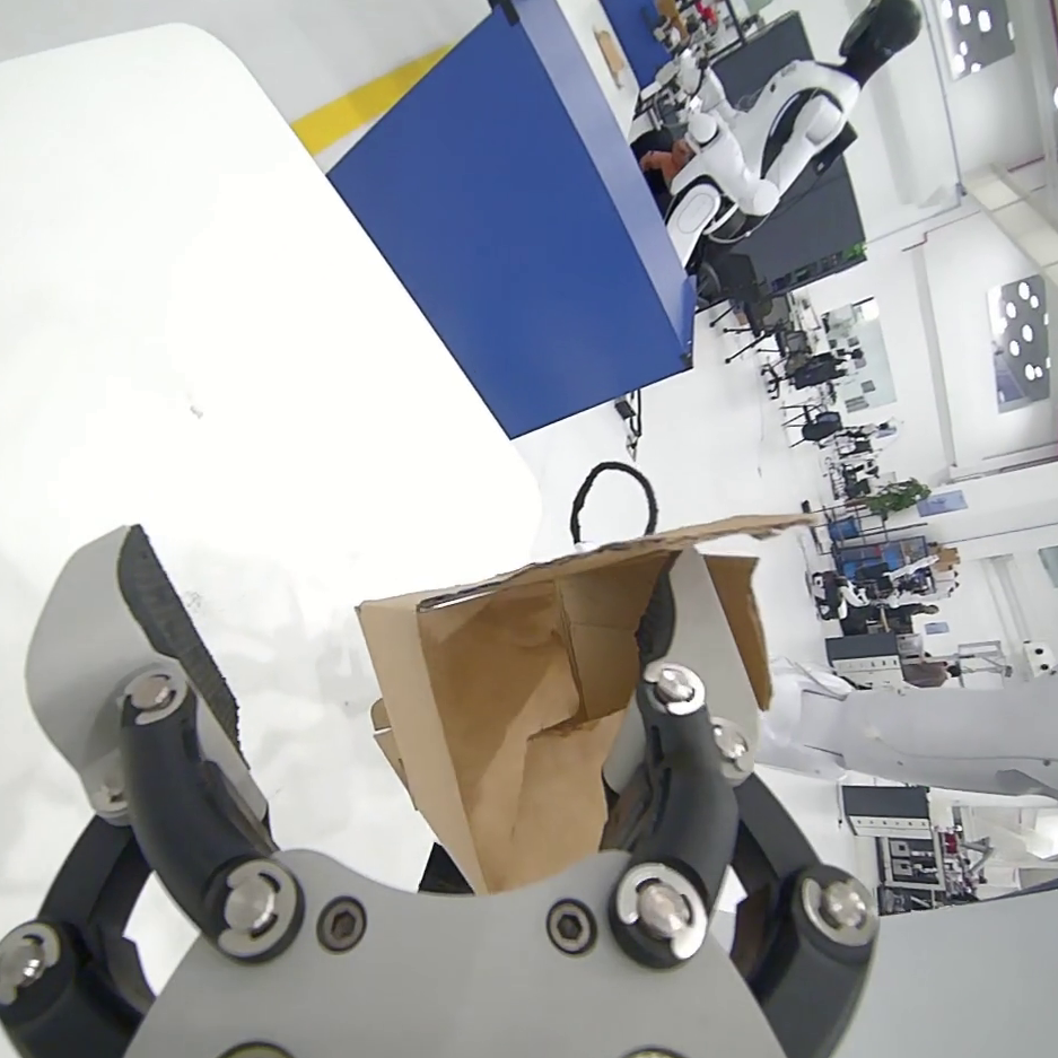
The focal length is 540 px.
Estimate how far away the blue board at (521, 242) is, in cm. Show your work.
Actual span ~ 60.3 cm
Edges: (432, 69), (603, 401)
Span in the image = sqrt((603 - 432)**2 + (401 - 69)**2) = 373 px
Depth = focal length * actual span / span in the image = 540 * 60.3 / 373 = 87.3 cm
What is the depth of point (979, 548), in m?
6.307
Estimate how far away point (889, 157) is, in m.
5.555
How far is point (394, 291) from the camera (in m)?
0.556
